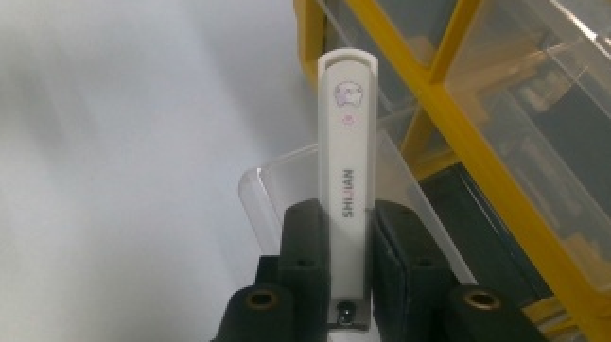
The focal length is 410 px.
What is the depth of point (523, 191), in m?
0.17
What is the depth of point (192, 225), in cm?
29.1
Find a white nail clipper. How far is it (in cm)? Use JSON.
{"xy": [347, 65], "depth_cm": 8.3}
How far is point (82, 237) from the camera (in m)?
0.29
